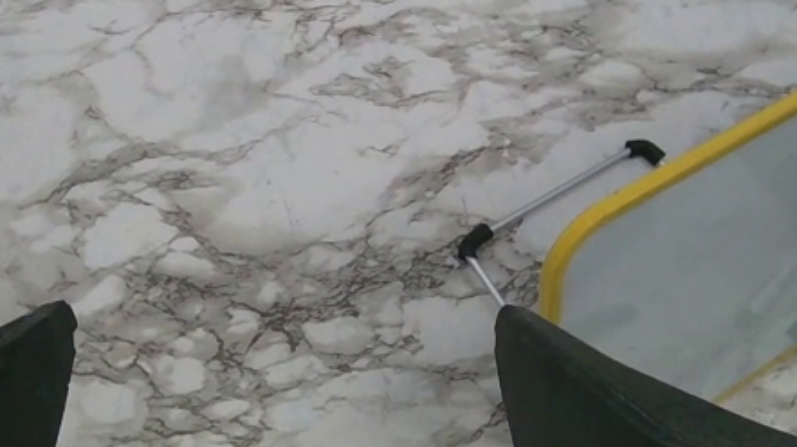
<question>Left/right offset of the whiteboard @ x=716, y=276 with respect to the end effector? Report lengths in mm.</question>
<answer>165 mm right, roughly.</answer>
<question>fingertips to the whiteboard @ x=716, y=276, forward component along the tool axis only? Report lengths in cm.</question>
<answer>8.3 cm along the approach axis.</answer>
